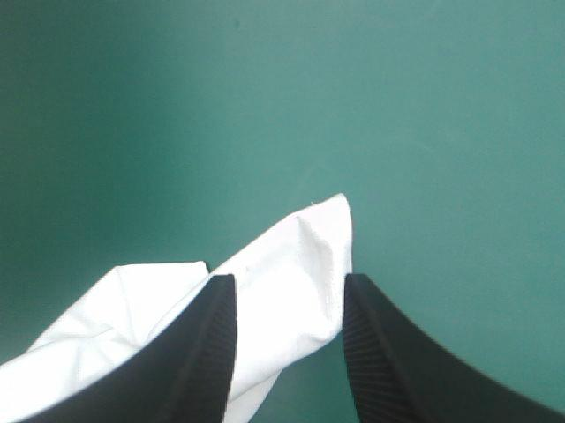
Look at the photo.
### Find the distance between the T-shirt at (291, 248) and the spot at pixel (485, 365). Answer in inches.
5.0

### Looking at this photo, what's the depth of the spot at pixel (539, 359) in inches?
9.7

### The T-shirt at (291, 248) — depth in inches?
9.7

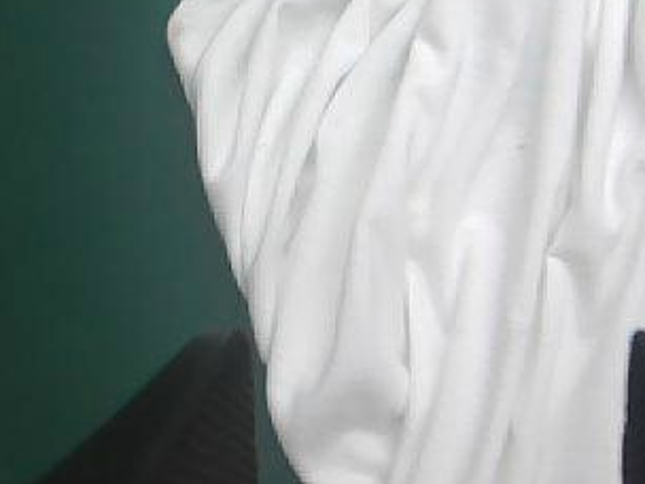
### Find the distance between the T-shirt at (529, 96) and the spot at pixel (419, 47). Answer in inches.
1.8

### Looking at this photo, what's the depth of the T-shirt at (529, 96) in inches?
15.3

### The spot at pixel (26, 185) — depth in inches?
15.9

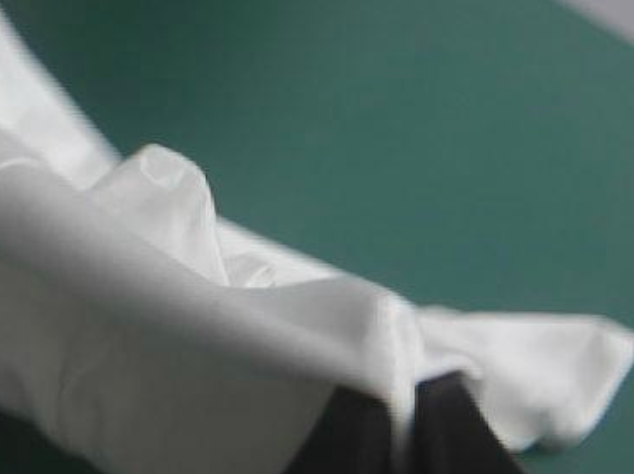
### Find the distance between the spot at pixel (158, 89) and the spot at pixel (187, 158). Answer in inches.
2.0

### Looking at this photo, what's the depth of the spot at pixel (535, 353) in inches?
20.1

### The spot at pixel (158, 89) — depth in inches?
20.5

